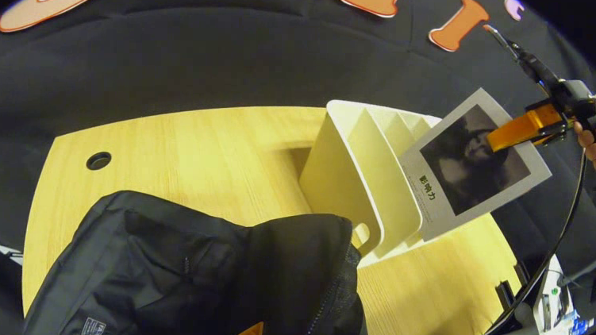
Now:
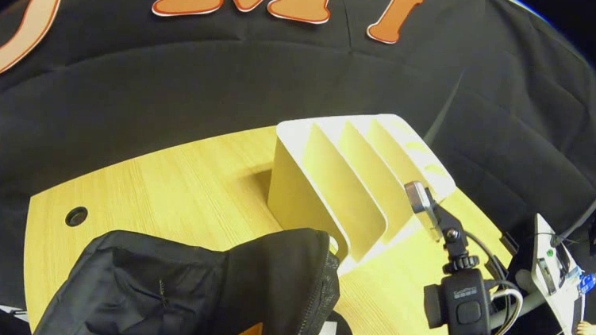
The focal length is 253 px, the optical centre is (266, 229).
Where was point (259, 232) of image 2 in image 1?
[287, 210]
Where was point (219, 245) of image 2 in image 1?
[243, 217]
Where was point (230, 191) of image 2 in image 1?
[263, 162]
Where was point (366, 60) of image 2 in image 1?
[421, 62]
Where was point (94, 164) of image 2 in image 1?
[128, 115]
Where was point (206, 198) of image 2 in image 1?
[237, 165]
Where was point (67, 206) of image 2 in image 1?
[91, 150]
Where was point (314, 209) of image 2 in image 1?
[351, 193]
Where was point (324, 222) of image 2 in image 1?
[359, 208]
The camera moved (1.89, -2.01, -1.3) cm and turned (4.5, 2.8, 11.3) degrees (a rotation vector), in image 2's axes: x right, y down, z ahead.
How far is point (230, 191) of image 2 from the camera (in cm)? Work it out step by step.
In image 1: (263, 162)
Lens distortion: too large to triangulate
Depth by eye ≈ 54.3 cm
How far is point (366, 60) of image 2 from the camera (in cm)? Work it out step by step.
In image 1: (421, 62)
Lens distortion: too large to triangulate
Depth by eye ≈ 48.0 cm
